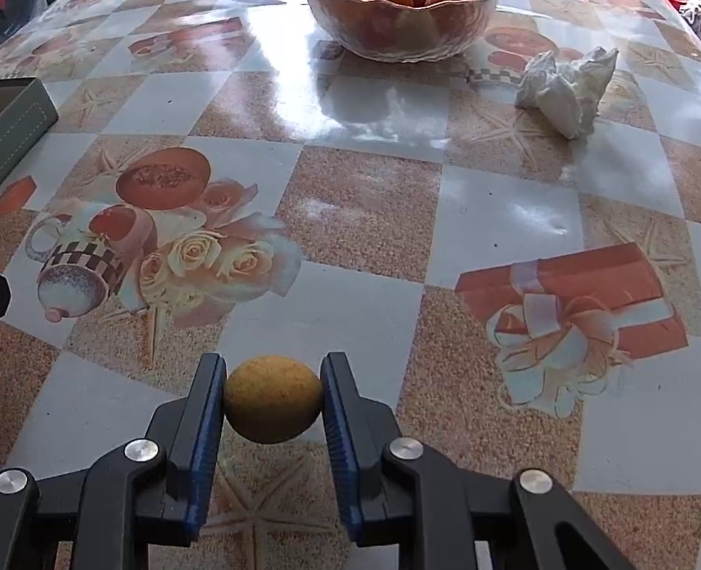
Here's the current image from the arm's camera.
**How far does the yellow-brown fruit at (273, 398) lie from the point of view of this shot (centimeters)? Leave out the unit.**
10.4

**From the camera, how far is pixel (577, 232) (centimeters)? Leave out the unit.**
16.8

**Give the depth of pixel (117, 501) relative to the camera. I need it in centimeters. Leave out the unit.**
6.0

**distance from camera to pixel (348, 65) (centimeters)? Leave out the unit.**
23.5

